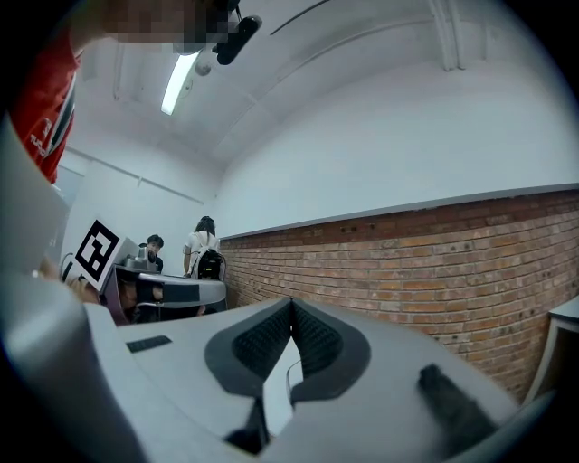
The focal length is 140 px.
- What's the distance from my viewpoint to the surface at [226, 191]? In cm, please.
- Looks like 229.4 centimeters.
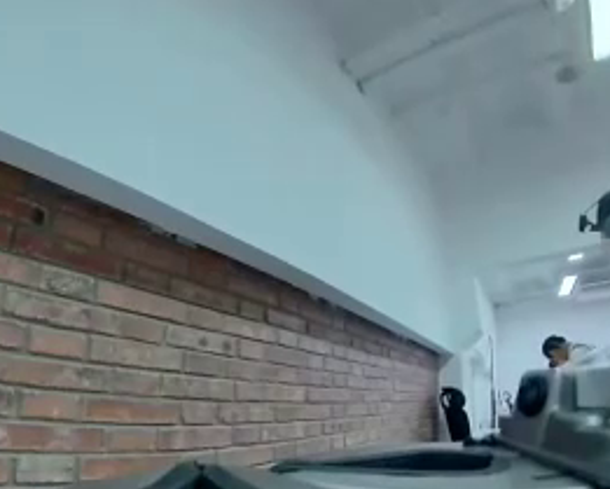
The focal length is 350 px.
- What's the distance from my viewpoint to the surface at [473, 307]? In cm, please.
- Looks like 317.5 centimeters.
